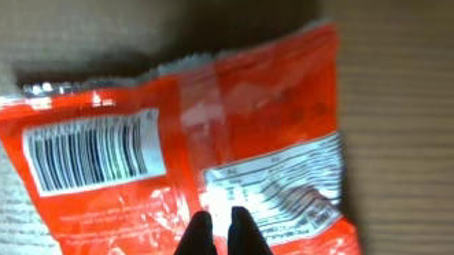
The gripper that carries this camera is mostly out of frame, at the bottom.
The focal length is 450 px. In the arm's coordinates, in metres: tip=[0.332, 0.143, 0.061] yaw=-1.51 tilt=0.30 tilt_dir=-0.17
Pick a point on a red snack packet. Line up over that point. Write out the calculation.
Red snack packet: pixel (177, 141)
Where the gripper would land: (202, 189)
Gap right in the image ~ -0.007 m
Gap up in the image ~ 0.013 m
Image right, in the arm's axes = (cos(yaw), sin(yaw)) = (cos(-1.51), sin(-1.51)) = (0.061, -0.998)
Image up, in the arm's axes = (-sin(yaw), cos(yaw)) = (0.998, 0.061)
Move = gap right * image right + gap up * image up = -0.007 * (0.061, -0.998) + 0.013 * (0.998, 0.061) = (0.013, 0.008) m
Goal = tip + move = (0.332, 0.143) + (0.013, 0.008) = (0.345, 0.151) m
Length of the move = sqrt(0.013**2 + 0.008**2) = 0.015 m
Lined up to begin with (within 0.02 m)? 0.015 < 0.02, so yes
